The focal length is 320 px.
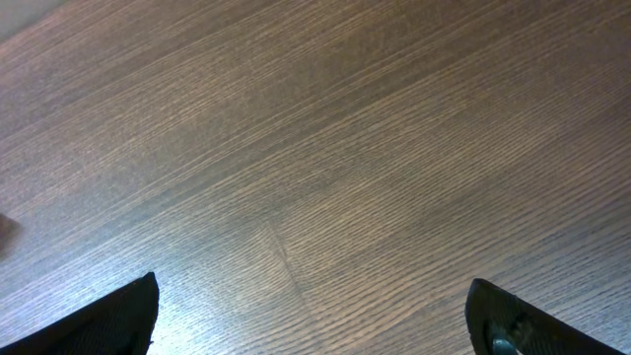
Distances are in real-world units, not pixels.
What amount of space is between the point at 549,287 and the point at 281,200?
182mm

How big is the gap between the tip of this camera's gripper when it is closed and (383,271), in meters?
0.13

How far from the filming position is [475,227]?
21.1 cm

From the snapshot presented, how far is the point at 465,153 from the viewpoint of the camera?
22.2cm

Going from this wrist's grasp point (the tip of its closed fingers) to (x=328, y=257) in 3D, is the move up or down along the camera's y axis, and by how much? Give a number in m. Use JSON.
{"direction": "down", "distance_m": 0.021}

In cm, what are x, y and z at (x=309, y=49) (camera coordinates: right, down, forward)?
(-0.3, -10.1, 25.5)

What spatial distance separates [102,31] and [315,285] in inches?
11.56

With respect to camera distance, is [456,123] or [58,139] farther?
[58,139]

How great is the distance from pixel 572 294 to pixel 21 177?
1.388 feet

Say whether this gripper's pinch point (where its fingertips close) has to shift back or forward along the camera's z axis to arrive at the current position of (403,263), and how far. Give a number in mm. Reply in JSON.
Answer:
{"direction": "forward", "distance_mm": 118}

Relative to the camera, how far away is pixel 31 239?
25.8 cm

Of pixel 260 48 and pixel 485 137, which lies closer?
pixel 485 137

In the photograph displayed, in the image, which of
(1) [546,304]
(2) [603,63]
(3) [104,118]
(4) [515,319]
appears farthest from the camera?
(3) [104,118]

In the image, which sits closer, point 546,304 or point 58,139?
point 546,304

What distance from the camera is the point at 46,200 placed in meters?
0.26

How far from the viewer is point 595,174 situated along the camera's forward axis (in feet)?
0.68

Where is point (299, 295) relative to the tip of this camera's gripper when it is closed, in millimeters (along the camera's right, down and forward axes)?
(-9, 46, 124)

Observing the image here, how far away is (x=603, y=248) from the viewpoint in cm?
19.8

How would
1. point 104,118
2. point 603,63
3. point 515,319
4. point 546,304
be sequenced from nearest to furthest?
point 515,319 < point 546,304 < point 603,63 < point 104,118

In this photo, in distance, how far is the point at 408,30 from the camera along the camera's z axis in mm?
246

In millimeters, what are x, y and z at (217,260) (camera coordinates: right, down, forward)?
(-69, 61, 232)

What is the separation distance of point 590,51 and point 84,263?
405 mm

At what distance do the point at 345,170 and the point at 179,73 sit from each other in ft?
0.53

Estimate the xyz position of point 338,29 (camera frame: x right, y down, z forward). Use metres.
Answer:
(0.021, -0.118, 0.255)

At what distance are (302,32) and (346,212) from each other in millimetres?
150

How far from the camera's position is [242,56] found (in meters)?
0.26

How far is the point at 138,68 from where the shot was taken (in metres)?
0.28
